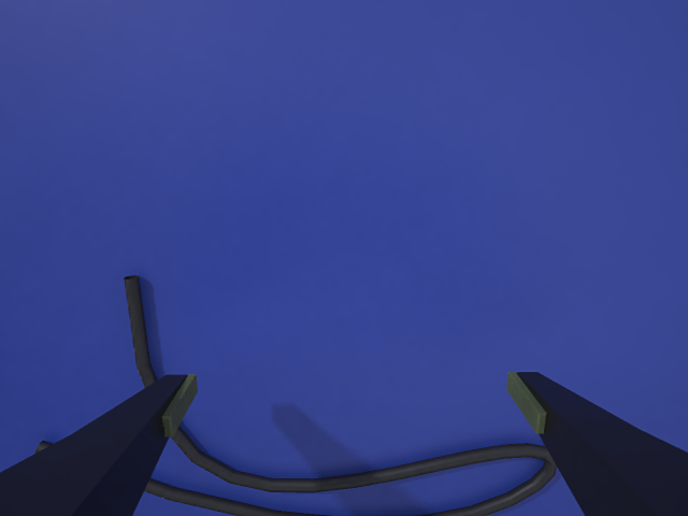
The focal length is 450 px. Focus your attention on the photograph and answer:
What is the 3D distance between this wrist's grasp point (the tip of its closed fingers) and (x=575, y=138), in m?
0.104

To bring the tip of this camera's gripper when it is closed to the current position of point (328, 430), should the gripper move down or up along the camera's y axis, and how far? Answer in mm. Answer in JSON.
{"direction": "down", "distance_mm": 27}

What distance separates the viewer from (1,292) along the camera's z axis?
16.0 centimetres

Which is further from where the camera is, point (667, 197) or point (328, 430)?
point (328, 430)

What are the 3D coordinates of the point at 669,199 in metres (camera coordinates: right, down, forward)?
(0.106, -0.019, 0.148)

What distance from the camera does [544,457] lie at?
16.7 cm

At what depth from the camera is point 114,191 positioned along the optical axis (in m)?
0.151

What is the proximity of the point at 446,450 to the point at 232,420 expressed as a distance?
0.268 ft

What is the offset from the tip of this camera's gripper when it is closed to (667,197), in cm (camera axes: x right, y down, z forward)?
(10.3, -5.8, 0.8)

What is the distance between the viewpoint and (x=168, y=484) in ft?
0.584

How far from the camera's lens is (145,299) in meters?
0.160

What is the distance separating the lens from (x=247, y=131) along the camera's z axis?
145 millimetres

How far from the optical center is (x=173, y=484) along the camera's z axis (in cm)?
17.8

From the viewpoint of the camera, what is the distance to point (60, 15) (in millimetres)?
138

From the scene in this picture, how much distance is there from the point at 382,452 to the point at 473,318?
0.062m

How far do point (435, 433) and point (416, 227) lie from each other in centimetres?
7.9

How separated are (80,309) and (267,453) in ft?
0.283

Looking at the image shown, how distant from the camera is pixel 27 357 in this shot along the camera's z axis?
16.6 cm

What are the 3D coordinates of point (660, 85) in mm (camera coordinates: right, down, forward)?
(98, -53, 140)

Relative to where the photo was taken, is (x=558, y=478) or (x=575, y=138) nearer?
(x=575, y=138)

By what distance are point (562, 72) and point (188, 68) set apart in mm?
115

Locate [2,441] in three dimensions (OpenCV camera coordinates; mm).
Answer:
(-131, 70, 174)

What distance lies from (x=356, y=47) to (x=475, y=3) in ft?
0.123

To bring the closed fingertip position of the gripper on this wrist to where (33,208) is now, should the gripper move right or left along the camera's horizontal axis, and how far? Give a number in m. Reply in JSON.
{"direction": "left", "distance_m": 0.107}
